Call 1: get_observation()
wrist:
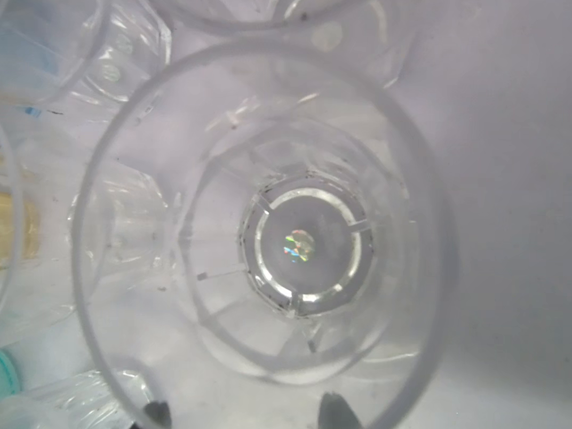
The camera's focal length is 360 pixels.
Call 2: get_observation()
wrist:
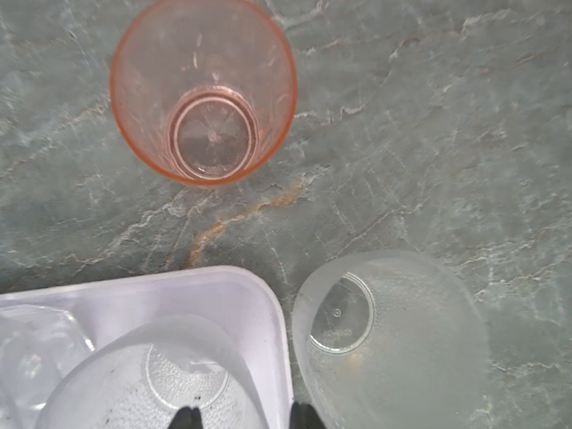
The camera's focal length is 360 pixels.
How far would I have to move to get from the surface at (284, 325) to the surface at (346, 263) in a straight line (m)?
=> Estimated: 0.054 meters.
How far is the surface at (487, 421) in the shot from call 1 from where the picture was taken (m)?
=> 0.141 meters, roughly.
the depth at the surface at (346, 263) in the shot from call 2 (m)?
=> Looks like 0.225 meters.
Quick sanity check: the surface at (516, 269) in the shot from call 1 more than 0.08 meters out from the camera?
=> Yes
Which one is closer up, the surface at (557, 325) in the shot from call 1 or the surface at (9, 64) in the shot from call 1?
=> The surface at (9, 64) in the shot from call 1 is closer.
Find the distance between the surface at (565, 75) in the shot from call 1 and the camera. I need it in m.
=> Looks like 0.139 meters.
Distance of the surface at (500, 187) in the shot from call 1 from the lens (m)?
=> Roughly 0.143 meters.
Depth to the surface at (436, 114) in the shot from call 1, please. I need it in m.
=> 0.149 meters or so.
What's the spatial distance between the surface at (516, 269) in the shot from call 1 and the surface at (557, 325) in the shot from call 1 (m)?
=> I get 0.021 meters.
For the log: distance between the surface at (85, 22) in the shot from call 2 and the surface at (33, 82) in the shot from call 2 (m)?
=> Estimated: 0.046 meters.
